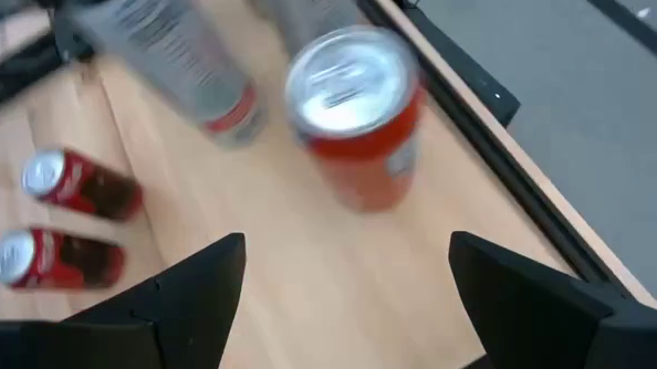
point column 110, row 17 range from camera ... 16cm
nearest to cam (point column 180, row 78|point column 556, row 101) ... Point column 180, row 78
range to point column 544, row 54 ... 132cm
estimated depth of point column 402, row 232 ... 25cm
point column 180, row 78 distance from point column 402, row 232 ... 17cm
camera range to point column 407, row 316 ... 24cm
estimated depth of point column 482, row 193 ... 25cm
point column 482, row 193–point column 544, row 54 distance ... 135cm
